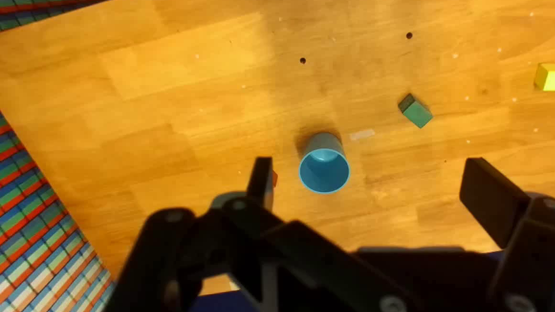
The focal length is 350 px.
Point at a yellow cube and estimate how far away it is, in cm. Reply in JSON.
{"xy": [554, 77], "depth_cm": 52.2}
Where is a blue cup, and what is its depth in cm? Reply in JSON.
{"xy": [324, 164], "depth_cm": 61.3}
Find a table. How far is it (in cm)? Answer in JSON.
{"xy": [215, 90], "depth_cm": 58.6}
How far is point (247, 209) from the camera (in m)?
0.112
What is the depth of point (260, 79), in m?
0.574
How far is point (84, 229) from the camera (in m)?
0.726
